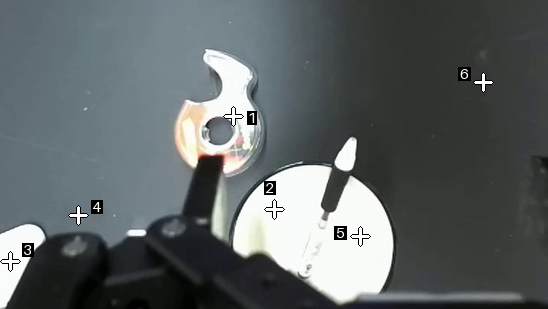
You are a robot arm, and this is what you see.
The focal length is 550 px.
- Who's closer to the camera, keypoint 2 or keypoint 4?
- keypoint 2
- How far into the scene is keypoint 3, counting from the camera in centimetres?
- 41.6 cm
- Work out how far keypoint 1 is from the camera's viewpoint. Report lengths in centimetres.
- 40.9 cm
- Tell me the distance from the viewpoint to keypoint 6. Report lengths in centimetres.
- 41.6 cm
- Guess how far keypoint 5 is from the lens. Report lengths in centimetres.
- 32.9 cm
